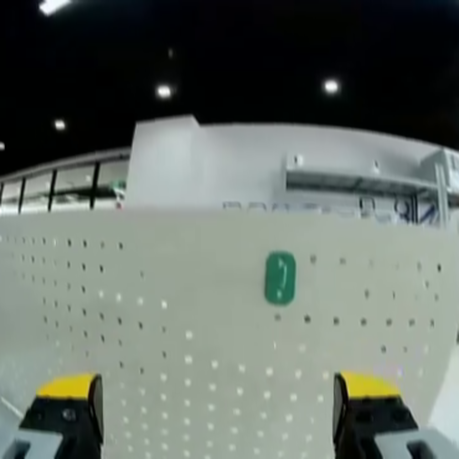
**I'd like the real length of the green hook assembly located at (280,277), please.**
2 inches

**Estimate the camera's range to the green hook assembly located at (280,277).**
8 inches

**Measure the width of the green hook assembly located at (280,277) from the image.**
1 inch

